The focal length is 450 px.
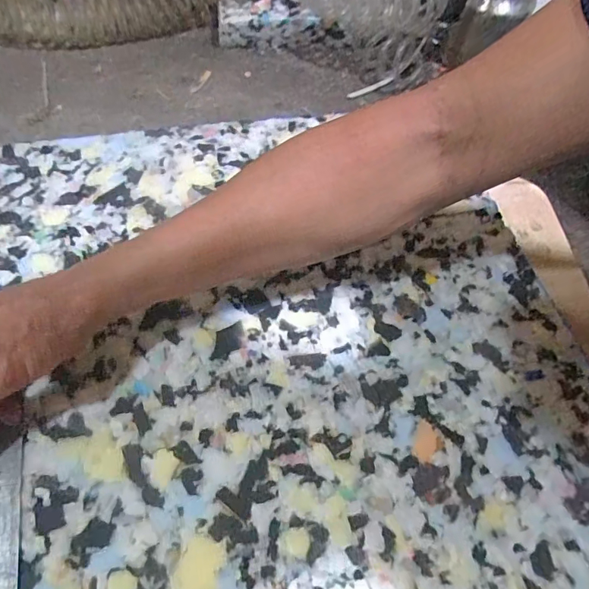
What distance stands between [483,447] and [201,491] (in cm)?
18.9

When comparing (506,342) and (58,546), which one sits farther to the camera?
(506,342)

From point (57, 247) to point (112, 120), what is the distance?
10.93 inches

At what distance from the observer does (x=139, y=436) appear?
294mm

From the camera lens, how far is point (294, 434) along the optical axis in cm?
30.4

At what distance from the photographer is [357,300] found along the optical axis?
0.365 meters

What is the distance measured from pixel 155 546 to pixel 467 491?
198 millimetres

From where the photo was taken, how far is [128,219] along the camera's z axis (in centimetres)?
37.8

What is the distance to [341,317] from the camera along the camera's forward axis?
35.5 cm

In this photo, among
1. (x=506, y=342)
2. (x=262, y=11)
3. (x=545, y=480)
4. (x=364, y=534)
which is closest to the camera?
(x=364, y=534)

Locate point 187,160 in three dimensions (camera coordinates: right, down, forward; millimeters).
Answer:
(-102, -126, 418)

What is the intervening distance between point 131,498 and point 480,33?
0.689 metres

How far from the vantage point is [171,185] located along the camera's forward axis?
402 mm

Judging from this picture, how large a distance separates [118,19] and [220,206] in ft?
1.779

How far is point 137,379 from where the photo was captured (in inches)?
12.31

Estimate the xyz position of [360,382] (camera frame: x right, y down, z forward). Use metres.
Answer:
(0.046, 0.063, 0.328)

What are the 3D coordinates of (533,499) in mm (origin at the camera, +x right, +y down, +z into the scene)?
(152, 131, 303)

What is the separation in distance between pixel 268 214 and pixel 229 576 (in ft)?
0.689

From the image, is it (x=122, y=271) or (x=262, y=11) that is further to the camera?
(x=262, y=11)

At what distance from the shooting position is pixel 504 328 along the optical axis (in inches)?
14.41

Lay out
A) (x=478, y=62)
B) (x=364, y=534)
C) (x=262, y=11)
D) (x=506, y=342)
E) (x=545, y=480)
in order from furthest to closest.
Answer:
1. (x=262, y=11)
2. (x=506, y=342)
3. (x=545, y=480)
4. (x=364, y=534)
5. (x=478, y=62)

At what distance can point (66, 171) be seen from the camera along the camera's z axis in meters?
0.399
